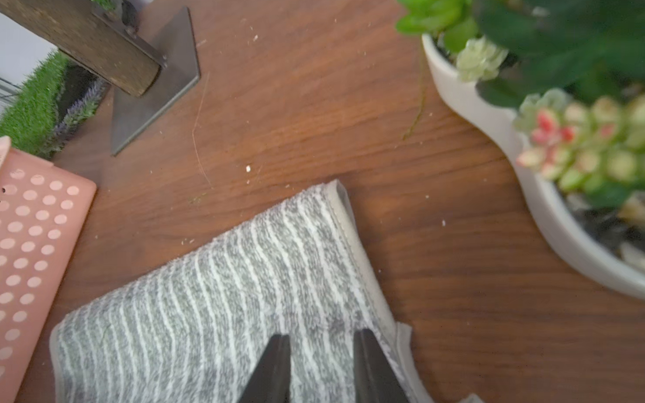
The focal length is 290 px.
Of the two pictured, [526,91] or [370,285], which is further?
[370,285]

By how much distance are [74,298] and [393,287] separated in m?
0.317

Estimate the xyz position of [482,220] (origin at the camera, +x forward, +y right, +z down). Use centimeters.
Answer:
(14.7, 7.7, 0.8)

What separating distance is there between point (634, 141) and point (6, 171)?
0.418 metres

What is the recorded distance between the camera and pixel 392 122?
0.601 feet

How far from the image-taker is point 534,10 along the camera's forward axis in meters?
0.096

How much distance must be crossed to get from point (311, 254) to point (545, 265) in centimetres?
10.3

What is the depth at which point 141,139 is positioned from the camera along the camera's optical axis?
32.1 cm

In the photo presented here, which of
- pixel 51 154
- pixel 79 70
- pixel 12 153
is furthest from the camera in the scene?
pixel 51 154

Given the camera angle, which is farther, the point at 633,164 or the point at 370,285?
the point at 370,285

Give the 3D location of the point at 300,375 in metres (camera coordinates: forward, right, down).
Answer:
(0.144, -0.011, 0.076)

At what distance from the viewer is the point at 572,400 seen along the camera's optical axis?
0.118 m

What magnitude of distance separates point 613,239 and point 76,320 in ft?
1.063

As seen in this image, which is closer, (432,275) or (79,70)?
(432,275)

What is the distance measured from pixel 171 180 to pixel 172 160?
0.023 m

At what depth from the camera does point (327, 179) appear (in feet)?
0.634

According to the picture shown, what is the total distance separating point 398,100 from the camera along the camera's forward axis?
0.186 m

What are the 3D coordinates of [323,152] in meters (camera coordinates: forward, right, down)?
(0.200, 0.001, -0.032)

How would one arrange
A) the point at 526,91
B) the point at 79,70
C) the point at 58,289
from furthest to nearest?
the point at 79,70 → the point at 58,289 → the point at 526,91

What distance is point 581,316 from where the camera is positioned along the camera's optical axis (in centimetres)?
12.3

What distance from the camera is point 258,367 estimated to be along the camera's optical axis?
0.080 m

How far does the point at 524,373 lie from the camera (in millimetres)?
126

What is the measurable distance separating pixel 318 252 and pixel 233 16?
27.9cm
